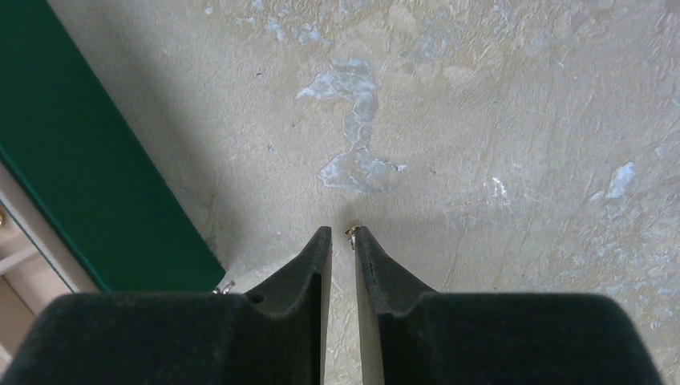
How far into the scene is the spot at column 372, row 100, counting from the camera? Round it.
15 cm
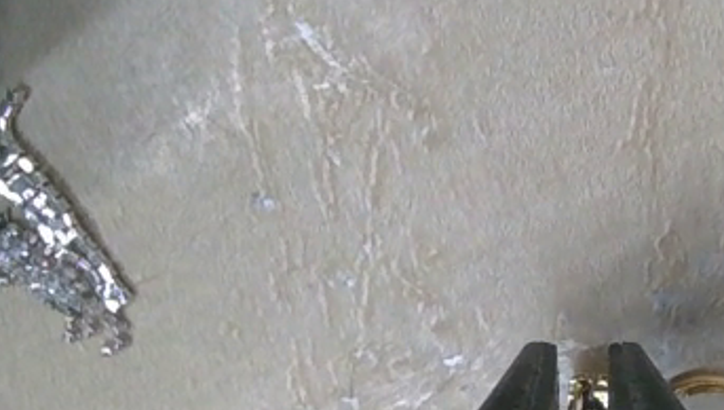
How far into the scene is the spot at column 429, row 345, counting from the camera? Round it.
17 cm
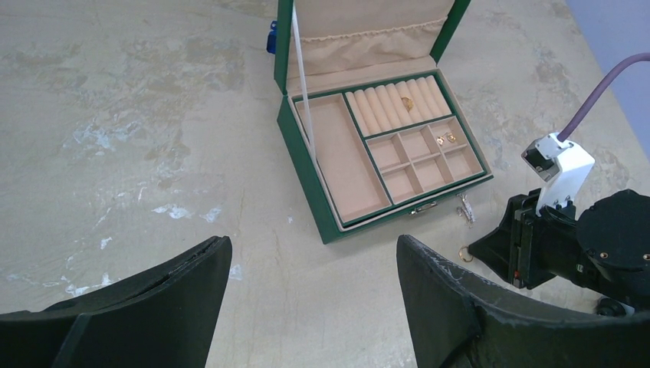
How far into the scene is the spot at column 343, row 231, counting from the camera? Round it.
34 cm
